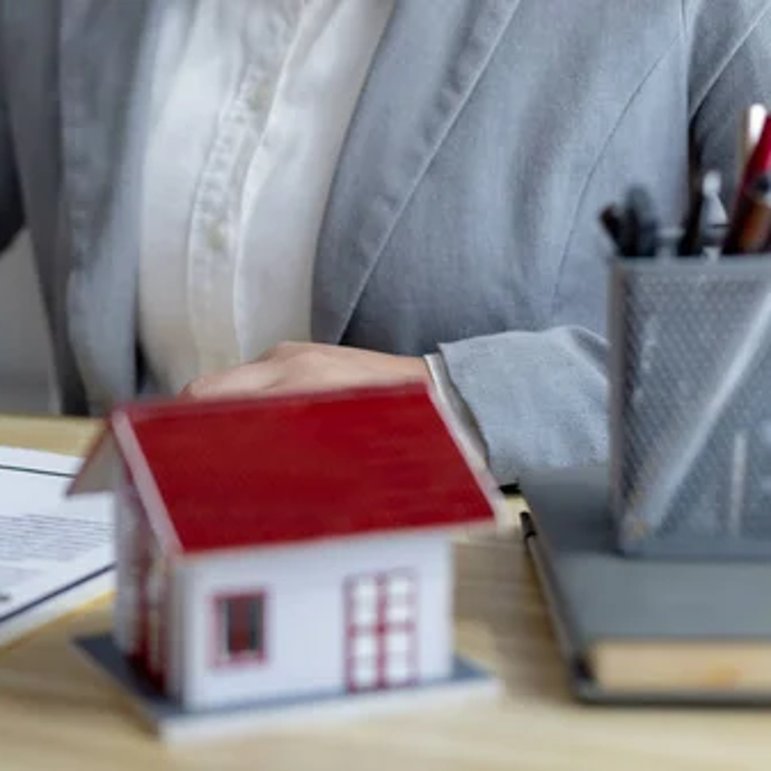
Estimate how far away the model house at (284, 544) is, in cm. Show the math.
Endpoints: (70, 491), (495, 491)
Real span ≈ 13.8 cm
Span in pixels = 495 - 70 = 425 px
Focal length ≈ 1740 px
Distance = focal length × real span / span in pixels = 1740 × 13.8 / 425 = 56.5 cm
